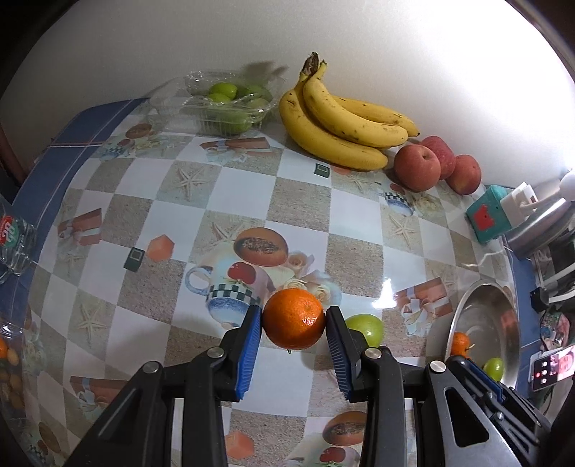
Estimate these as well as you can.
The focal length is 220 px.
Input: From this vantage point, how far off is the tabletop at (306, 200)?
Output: Depth: 24.4 centimetres.
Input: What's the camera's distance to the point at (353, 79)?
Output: It's 27.3 centimetres away.
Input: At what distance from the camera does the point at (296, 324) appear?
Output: 11.1 centimetres.
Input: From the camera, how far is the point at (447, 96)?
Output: 24.6 centimetres, roughly.
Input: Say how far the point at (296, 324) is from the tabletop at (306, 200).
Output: Around 16.5 centimetres.
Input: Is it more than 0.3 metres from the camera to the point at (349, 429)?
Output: no
